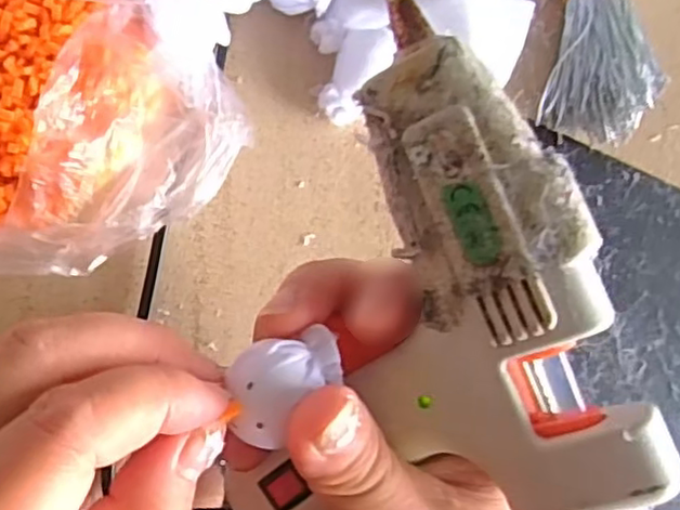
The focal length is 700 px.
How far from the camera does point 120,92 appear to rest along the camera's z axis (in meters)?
0.23

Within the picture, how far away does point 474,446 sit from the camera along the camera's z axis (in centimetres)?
16.9

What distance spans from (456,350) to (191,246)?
0.390 feet

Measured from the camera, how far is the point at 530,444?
162mm

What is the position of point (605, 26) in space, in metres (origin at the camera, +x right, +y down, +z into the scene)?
(0.096, -0.086, 0.279)

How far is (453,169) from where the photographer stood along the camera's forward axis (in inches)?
6.33

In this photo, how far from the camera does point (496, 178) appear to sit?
0.519 feet

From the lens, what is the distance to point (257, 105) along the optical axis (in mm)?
262

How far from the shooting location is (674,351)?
30.0cm

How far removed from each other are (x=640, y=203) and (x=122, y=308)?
208 millimetres

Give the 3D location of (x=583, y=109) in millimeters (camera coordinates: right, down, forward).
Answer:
(90, -56, 285)

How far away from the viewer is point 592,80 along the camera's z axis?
0.923ft

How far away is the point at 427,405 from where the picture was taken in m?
0.17

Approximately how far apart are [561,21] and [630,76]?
36mm

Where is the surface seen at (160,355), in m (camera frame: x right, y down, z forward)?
(-0.041, 0.022, 0.152)
